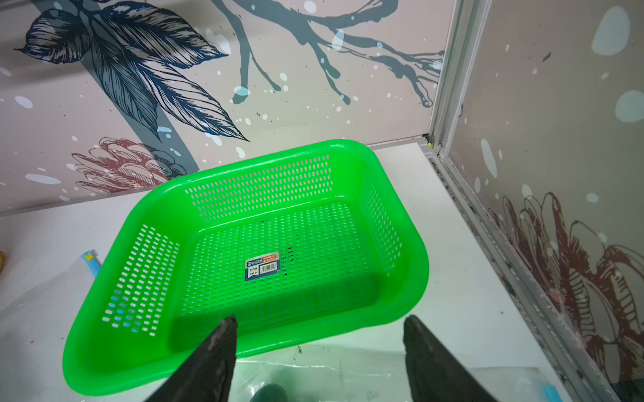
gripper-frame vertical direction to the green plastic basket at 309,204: down
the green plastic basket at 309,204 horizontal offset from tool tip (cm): left by 2.2
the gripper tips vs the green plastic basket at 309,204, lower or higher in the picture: lower
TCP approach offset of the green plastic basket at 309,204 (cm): 30.2
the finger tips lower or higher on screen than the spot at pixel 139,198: lower
